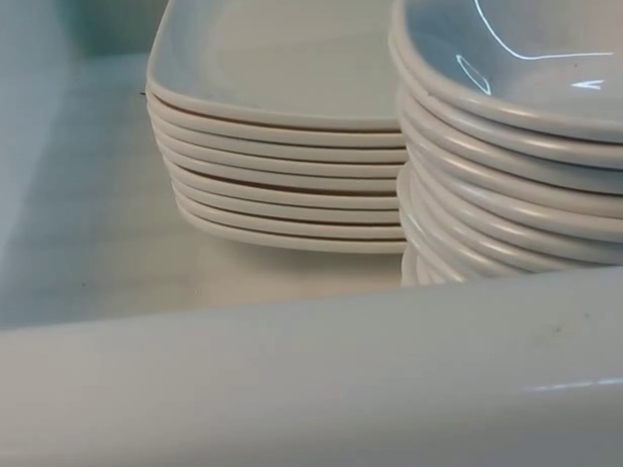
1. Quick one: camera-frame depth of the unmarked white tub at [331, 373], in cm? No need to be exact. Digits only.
14
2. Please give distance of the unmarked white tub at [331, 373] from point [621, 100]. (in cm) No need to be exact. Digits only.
16
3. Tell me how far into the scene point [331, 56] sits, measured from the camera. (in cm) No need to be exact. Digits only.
43
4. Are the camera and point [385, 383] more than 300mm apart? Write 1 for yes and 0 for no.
0
